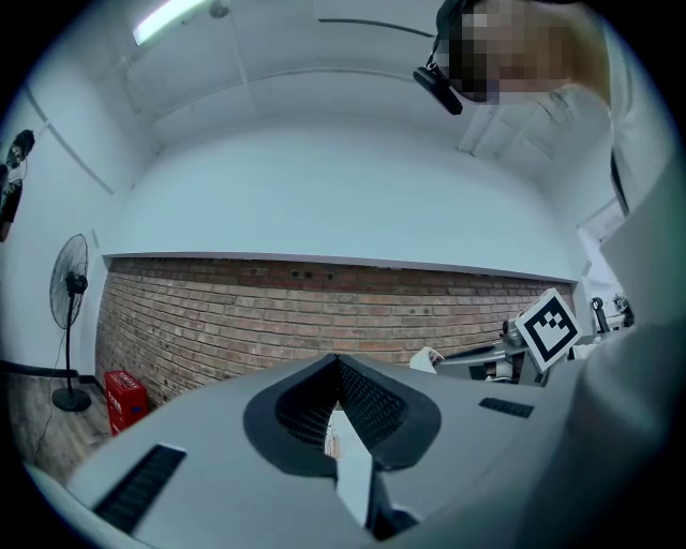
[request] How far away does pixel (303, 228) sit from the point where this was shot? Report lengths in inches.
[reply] about 33.3 inches
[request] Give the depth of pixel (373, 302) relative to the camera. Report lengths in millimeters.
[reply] about 875 millimeters
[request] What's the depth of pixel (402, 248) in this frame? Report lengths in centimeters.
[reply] about 83.2 centimeters
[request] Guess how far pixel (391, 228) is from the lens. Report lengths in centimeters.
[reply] about 86.8 centimeters
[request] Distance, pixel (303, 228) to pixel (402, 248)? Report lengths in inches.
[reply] about 21.4 inches
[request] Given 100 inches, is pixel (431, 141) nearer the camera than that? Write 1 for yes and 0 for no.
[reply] 1
